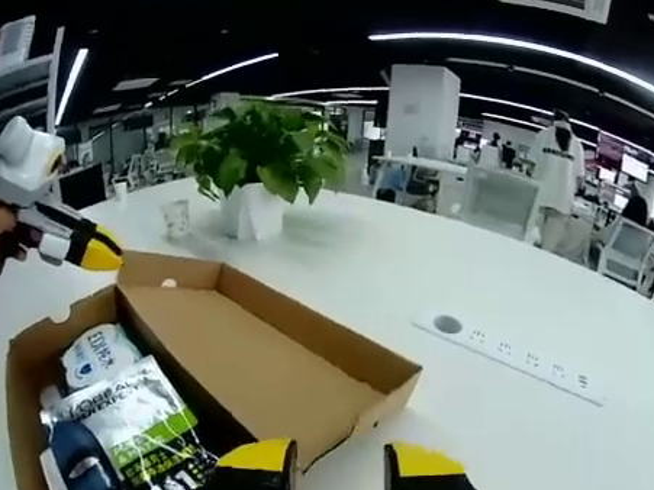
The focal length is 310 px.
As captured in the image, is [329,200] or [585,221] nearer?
[329,200]

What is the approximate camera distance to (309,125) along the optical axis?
23.49 inches

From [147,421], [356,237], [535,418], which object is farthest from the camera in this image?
[356,237]

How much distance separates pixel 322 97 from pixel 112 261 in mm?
6595

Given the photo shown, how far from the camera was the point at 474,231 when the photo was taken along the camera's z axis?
838 mm

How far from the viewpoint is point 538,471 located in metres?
0.165

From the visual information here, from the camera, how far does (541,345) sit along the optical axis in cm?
33.8

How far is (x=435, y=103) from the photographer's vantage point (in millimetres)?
4629

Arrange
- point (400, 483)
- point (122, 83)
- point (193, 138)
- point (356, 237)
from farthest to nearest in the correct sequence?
1. point (122, 83)
2. point (356, 237)
3. point (193, 138)
4. point (400, 483)

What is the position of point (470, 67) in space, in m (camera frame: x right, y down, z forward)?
(2.450, -3.306, 4.384)

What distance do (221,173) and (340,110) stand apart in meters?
6.158

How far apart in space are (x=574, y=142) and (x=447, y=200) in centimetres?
138.6

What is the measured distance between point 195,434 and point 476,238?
79.2cm

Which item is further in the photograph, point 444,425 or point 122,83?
point 122,83

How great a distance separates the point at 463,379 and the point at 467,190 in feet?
5.326

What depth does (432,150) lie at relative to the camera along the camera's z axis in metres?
4.838

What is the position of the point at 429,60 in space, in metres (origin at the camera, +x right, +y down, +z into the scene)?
(1.748, -3.402, 4.554)

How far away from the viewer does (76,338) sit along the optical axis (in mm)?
241

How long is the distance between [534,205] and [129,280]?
5.806ft

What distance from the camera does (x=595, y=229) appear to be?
1.977 m

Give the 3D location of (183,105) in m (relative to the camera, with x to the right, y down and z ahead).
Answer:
(-3.128, -3.225, 5.768)

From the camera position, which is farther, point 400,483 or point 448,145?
point 448,145

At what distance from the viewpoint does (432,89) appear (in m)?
4.586
